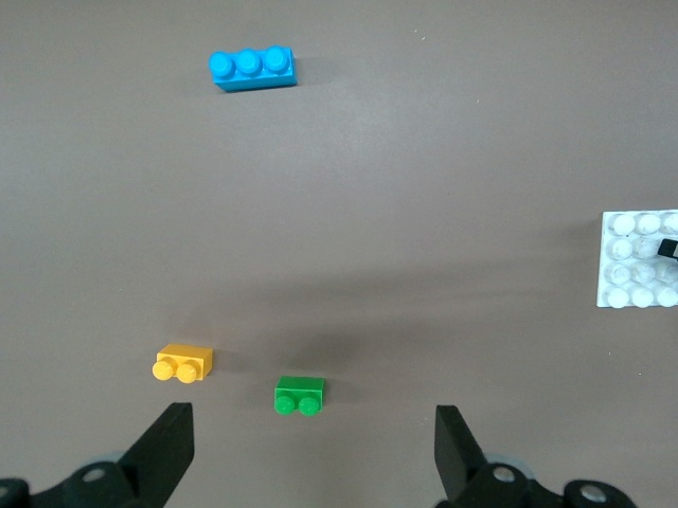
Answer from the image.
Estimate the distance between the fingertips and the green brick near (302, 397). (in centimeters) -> 39.4
